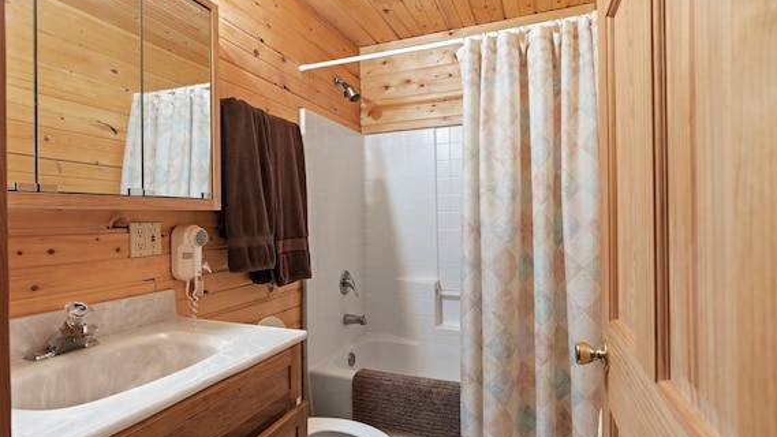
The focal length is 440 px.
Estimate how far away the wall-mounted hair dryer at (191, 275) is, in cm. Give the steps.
Opposite edges: (189, 225), (194, 317)
Physical span ≈ 30.6 cm
Span in pixels = √((194 − 189)² + (317 − 225)²) = 92 px
Distance = focal length × physical span ÷ span in pixels = 440 × 30.6 ÷ 92 = 146.3 cm
